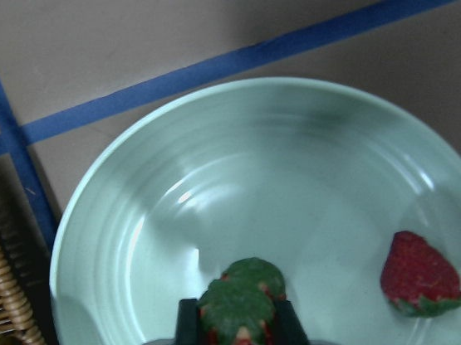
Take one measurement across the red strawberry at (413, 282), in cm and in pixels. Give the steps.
Physical size ≈ 3.1 cm
Edge pixels: (393, 303), (441, 255)
Size in the image = sqrt((441 - 393)^2 + (303 - 255)^2) = 68 px
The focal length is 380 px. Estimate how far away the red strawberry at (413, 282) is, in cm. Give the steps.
Distance = focal length * physical size / size in the image = 380 * 3.1 / 68 = 17.3 cm
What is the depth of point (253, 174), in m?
0.186
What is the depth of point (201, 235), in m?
0.193
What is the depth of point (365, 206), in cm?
18.4
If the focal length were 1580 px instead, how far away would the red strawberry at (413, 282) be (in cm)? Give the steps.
Distance = focal length * physical size / size in the image = 1580 * 3.1 / 68 = 72.0 cm
